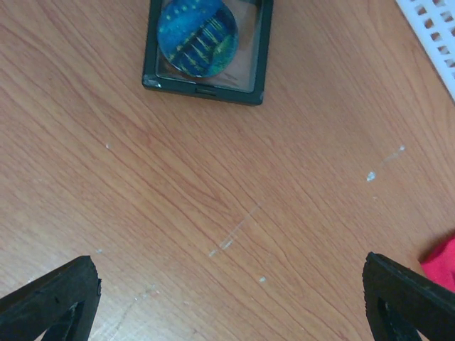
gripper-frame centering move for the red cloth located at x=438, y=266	Right by 6.4 inches and down by 3.4 inches.
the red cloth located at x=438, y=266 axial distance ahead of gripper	3.7 inches.
